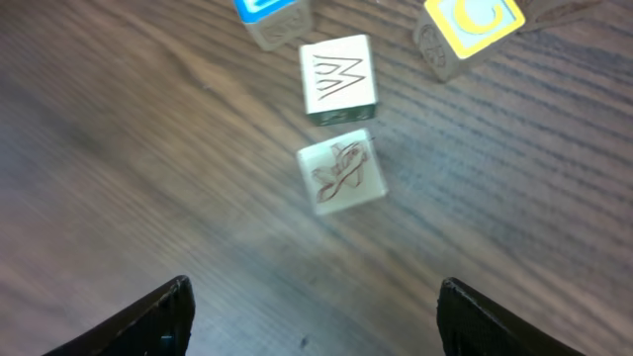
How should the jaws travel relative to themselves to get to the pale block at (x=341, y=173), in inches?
0.4 in right, 0.7 in up, 1.9 in forward
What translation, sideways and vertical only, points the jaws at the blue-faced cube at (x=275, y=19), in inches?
0.7 in left, 3.0 in up
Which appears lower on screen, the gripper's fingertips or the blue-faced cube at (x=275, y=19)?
the gripper's fingertips
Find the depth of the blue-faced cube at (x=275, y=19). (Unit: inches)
5.7 in
